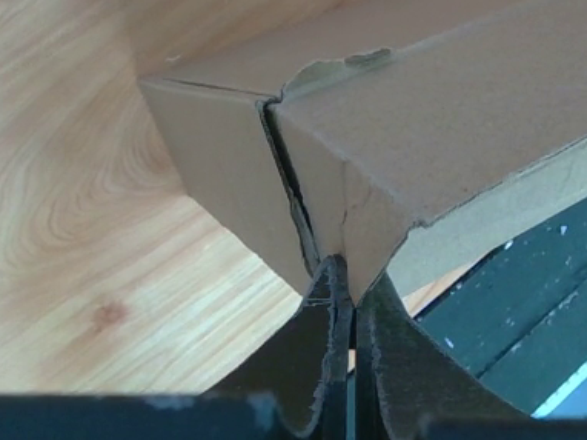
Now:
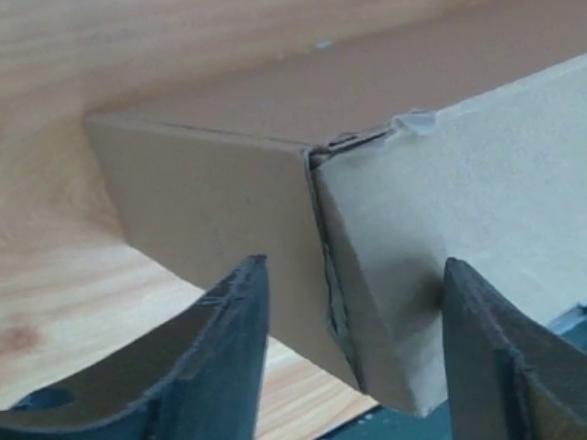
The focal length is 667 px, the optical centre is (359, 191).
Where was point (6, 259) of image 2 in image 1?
[72, 254]
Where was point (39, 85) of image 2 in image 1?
[34, 99]
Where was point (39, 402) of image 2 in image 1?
on the gripper
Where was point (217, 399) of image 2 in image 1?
on the gripper
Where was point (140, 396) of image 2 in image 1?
on the gripper
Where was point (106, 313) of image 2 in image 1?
[176, 271]
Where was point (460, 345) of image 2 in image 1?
on the gripper
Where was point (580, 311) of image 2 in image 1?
out of view
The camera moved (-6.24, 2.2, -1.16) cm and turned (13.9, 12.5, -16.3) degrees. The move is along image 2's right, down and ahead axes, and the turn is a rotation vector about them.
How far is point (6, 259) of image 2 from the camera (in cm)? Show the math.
In image 1: (72, 254)
Lens distortion: small
Corrected for the turn = (72, 254) rotated by (-13.9, -12.5, 16.3) degrees = (-171, 319)
Disparity in x = -171 - 6 = -177 px
Pixels from centre = -171 - 359 = -530 px
Depth = (focal length * move right - pixels from centre * move ahead) / disparity = (667 * (-6.24) - (-530) * (-1.16)) / (-177) = (-4162.08 - 614.8) / (-177) = -4776.88 / (-177) = 27.0 cm
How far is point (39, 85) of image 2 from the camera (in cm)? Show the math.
In image 1: (34, 99)
Lens distortion: small
Corrected for the turn = (34, 99) rotated by (-13.9, -12.5, 16.3) degrees = (-137, 138)
Disparity in x = -137 - 39 = -176 px
Pixels from centre = -137 - 359 = -496 px
Depth = (focal length * move right - pixels from centre * move ahead) / disparity = (667 * (-6.24) - (-496) * (-1.16)) / (-176) = (-4162.08 - 575.36) / (-176) = -4737.44 / (-176) = 26.9 cm
